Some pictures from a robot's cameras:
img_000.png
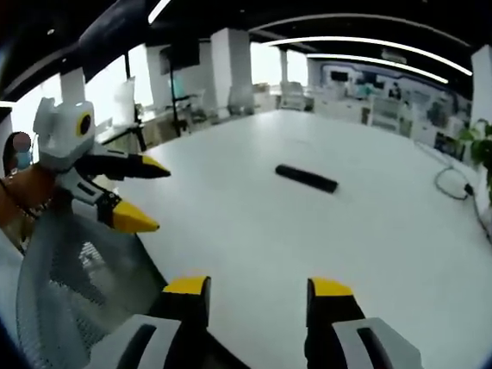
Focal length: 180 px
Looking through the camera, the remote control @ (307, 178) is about 38 cm away.
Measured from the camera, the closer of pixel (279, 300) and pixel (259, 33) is pixel (279, 300).
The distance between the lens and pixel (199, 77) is 316 cm.
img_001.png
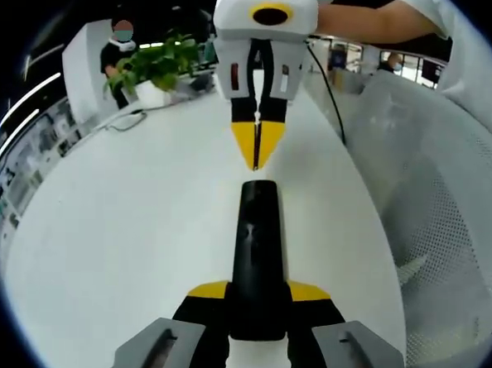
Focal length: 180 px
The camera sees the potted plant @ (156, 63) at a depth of 43 cm.
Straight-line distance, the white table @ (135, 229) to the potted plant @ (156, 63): 55 cm.
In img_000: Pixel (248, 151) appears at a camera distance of 56 cm.
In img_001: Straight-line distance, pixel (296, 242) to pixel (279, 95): 13 cm.
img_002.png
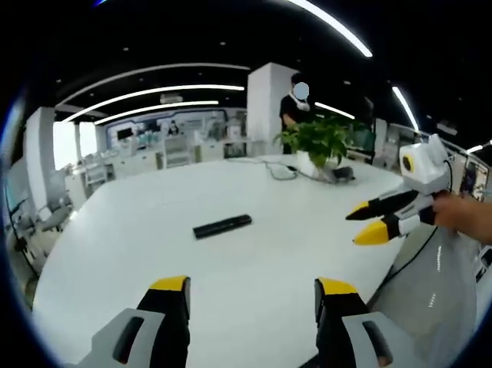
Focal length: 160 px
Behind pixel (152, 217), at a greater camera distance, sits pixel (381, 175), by 53 cm.
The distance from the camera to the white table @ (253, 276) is 25 cm.
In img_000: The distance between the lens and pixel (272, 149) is 56 cm.
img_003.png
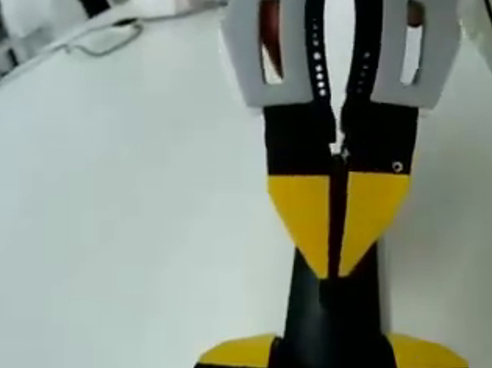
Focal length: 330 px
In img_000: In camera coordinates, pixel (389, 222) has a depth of 25 cm.
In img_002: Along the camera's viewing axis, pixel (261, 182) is 69 cm out.
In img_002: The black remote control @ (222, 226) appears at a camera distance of 38 cm.
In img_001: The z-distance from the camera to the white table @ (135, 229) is 17 cm.
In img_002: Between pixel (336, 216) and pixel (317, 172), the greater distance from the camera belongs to pixel (317, 172).
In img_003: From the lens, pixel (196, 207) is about 20 cm away.
